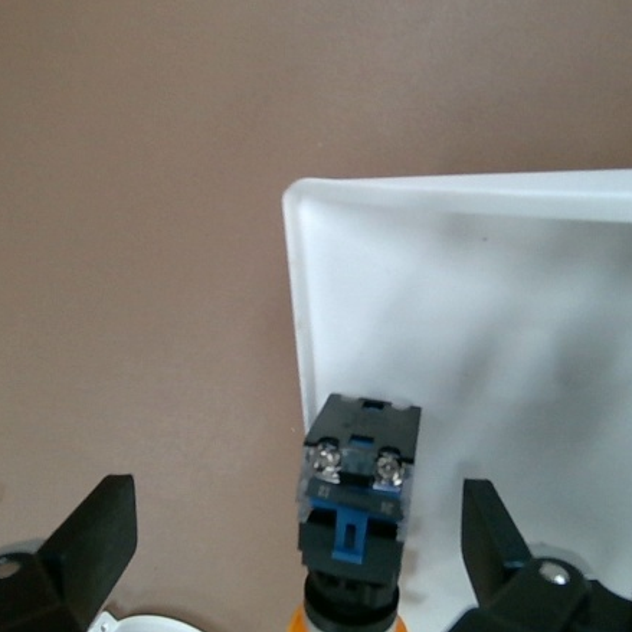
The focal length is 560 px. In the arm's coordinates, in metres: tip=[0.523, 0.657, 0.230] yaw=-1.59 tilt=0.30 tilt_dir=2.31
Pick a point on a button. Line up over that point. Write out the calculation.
Button: at (359, 495)
Where the gripper would land: (306, 487)
Gap right in the image ≈ 0.016 m
Gap up in the image ≈ -0.003 m
Image right, in the arm's axes = (cos(yaw), sin(yaw)) = (cos(-1.59), sin(-1.59)) = (-0.019, -1.000)
Image up, in the arm's axes = (-sin(yaw), cos(yaw)) = (1.000, -0.019)
Move = gap right × image right + gap up × image up = 0.016 × (-0.019, -1.000) + (-0.003) × (1.000, -0.019) = (-0.003, -0.016) m
Target = tip + move = (0.523, 0.657) + (-0.003, -0.016) = (0.520, 0.641) m
Length of the move = √((-0.003)² + (-0.016)²) = 0.016 m
Lined up before moving (within 0.02 m)? 0.016 < 0.02, so yes
